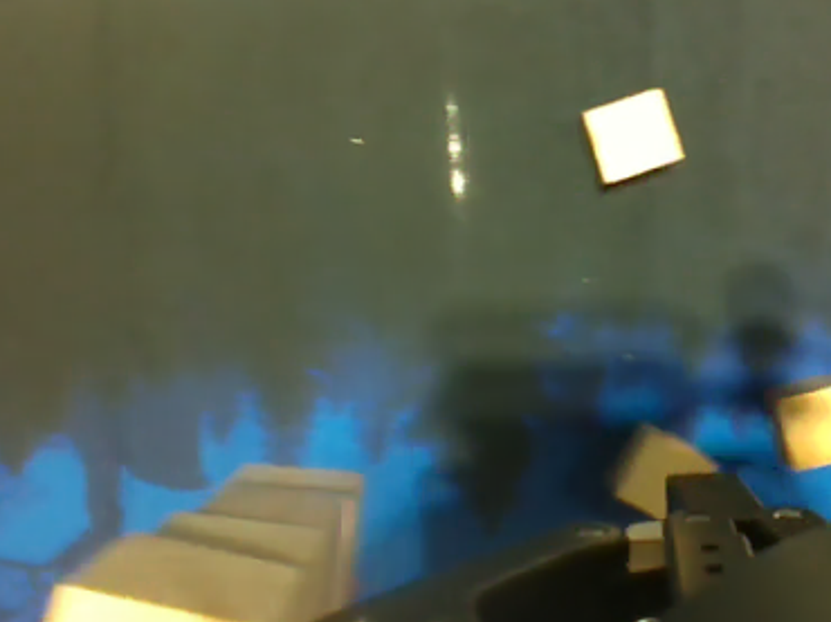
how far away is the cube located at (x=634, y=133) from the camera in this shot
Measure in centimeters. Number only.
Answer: 40.1
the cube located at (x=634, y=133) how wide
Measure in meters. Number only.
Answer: 0.033
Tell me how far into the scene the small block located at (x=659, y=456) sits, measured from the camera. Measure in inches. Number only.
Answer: 15.9
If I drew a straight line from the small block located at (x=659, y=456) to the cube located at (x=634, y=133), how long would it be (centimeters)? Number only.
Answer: 12.9
